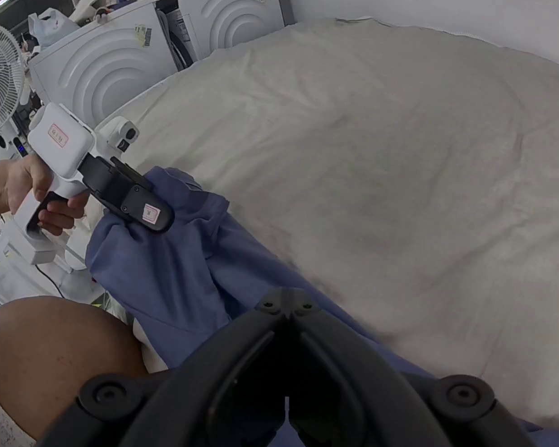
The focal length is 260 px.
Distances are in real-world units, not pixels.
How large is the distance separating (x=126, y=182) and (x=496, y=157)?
428mm

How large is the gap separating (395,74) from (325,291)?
1.434 ft

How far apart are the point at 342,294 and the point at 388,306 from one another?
1.49 inches

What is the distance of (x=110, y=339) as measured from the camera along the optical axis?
198 mm

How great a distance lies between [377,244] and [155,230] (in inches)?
8.71

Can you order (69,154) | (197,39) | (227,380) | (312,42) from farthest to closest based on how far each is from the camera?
1. (197,39)
2. (312,42)
3. (69,154)
4. (227,380)

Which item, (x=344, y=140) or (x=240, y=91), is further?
(x=240, y=91)

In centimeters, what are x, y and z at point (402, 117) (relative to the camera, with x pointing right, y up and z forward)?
(17.7, 14.6, 31.5)

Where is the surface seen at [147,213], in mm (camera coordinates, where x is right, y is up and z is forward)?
(-142, 6, 254)

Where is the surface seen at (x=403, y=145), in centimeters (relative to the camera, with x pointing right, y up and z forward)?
(15.3, 9.2, 28.2)

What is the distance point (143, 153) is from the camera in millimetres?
438

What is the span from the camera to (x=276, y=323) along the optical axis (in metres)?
0.08

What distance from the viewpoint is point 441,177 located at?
0.782ft

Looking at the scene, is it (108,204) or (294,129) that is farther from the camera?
(294,129)

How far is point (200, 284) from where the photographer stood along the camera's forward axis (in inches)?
7.96

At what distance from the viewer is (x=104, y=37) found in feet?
2.03

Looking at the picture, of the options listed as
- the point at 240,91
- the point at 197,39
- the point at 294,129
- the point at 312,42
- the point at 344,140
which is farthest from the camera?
the point at 197,39

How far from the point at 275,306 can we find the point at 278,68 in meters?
0.60

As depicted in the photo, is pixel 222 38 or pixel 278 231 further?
pixel 222 38

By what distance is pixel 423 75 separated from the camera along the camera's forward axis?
38.4 centimetres

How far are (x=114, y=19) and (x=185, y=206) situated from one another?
931 millimetres

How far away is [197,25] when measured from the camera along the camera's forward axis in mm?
818

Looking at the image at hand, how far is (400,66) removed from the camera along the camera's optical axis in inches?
16.78
